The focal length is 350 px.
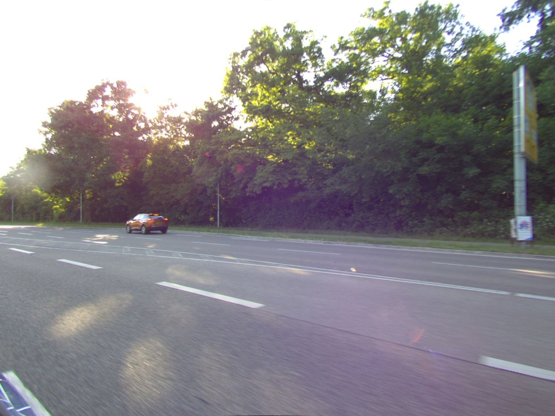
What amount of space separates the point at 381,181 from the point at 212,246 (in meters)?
11.7

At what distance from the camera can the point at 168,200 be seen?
128 ft

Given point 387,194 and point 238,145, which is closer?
point 387,194

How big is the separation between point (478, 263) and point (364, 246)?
549cm

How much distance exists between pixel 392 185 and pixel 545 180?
736 centimetres

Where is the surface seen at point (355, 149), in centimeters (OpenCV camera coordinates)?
(486, -356, 2179)

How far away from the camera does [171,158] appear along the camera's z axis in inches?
1488

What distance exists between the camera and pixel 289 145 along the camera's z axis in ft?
84.8

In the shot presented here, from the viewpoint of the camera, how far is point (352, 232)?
22.8m

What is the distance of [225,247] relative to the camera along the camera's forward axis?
16.3 metres

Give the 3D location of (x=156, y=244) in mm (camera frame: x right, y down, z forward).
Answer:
(-6198, 1847, 17653)

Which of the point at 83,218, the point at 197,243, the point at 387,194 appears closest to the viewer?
the point at 197,243

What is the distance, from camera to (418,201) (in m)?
19.1

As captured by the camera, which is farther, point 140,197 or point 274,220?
point 140,197

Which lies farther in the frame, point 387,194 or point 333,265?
point 387,194

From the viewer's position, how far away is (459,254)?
12.7m

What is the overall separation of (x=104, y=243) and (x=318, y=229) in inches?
544

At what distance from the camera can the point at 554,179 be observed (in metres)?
16.5

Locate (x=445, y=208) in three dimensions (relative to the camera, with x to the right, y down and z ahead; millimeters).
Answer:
(8718, 37, 18139)

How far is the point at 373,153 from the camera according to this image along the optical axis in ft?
66.0

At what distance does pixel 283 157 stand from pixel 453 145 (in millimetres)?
10429

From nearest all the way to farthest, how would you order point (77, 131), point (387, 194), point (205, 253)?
1. point (205, 253)
2. point (387, 194)
3. point (77, 131)

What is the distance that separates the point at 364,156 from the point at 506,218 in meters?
8.33
